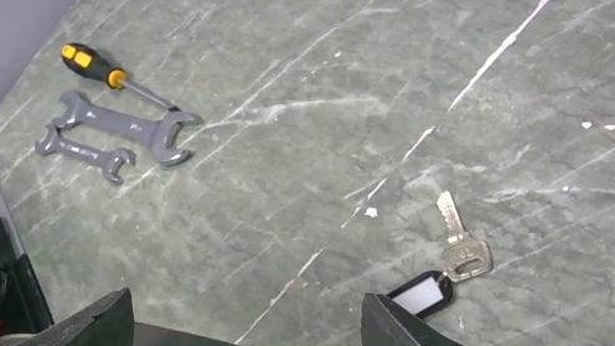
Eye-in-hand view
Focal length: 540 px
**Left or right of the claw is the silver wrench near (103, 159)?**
I'd say left.

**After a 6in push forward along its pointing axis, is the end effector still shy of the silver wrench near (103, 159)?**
Yes.

